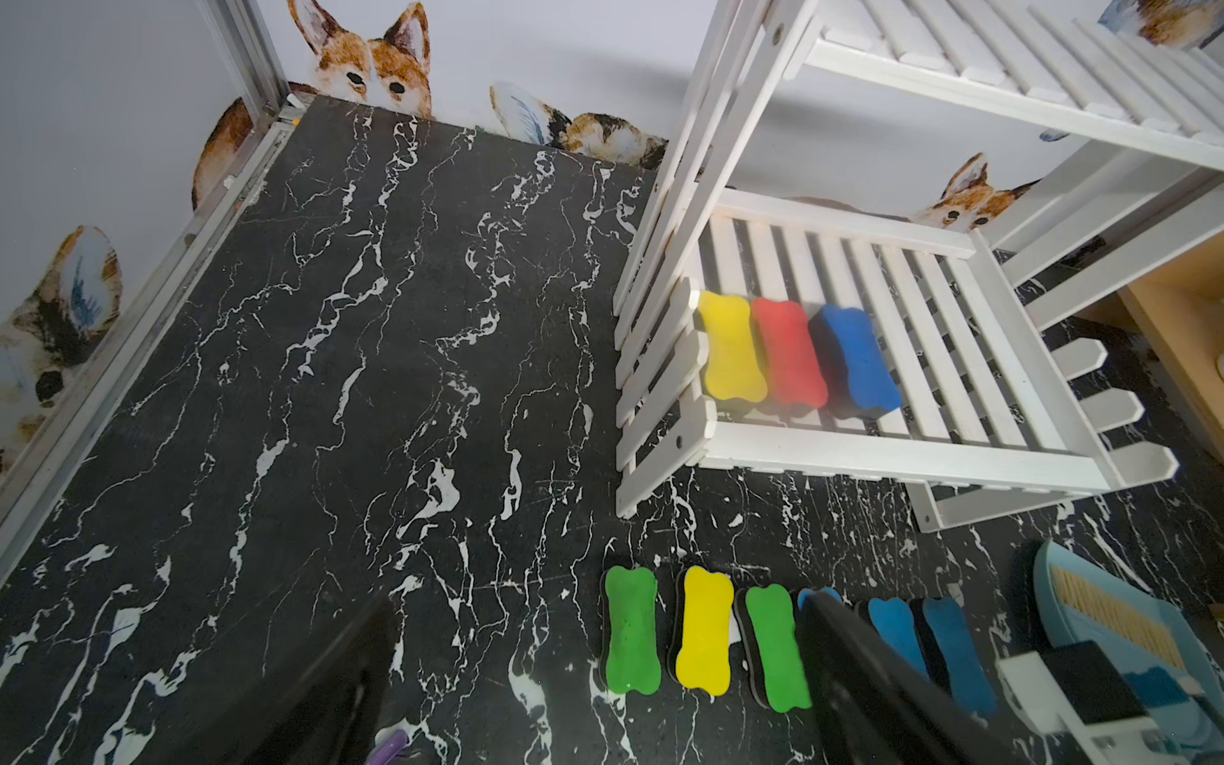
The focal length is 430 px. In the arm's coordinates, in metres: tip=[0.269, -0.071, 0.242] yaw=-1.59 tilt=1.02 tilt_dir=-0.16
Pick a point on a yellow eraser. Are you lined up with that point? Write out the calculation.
Yellow eraser: at (733, 370)
Going straight down, the gripper lands at: (525, 635)
Gap right in the image ≈ 0.096 m
Gap up in the image ≈ 0.119 m
Image right, in the arm's axes = (cos(yaw), sin(yaw)) = (cos(-1.59), sin(-1.59)) = (-0.019, -1.000)
Image up, in the arm's axes = (-sin(yaw), cos(yaw)) = (1.000, -0.019)
Move = gap right × image right + gap up × image up = 0.096 × (-0.019, -1.000) + 0.119 × (1.000, -0.019) = (0.117, -0.098) m
Goal = tip + move = (0.269, -0.071) + (0.117, -0.098) = (0.386, -0.169) m
Distance to move = √(0.117² + (-0.098)²) = 0.153 m
Lined up (within 0.02 m)? 0.153 ≥ 0.02, so no
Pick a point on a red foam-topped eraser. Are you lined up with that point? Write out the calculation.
Red foam-topped eraser: at (797, 380)
Going straight down, the gripper lands at: (525, 635)
Gap right in the image ≈ 0.134 m
Gap up in the image ≈ 0.116 m
Image right, in the arm's axes = (cos(yaw), sin(yaw)) = (cos(-1.59), sin(-1.59)) = (-0.019, -1.000)
Image up, in the arm's axes = (-sin(yaw), cos(yaw)) = (1.000, -0.019)
Move = gap right × image right + gap up × image up = 0.134 × (-0.019, -1.000) + 0.116 × (1.000, -0.019) = (0.113, -0.136) m
Goal = tip + move = (0.269, -0.071) + (0.113, -0.136) = (0.382, -0.207) m
Distance to move = √(0.113² + (-0.136)²) = 0.177 m
Lined up (within 0.02 m)? 0.177 ≥ 0.02, so no
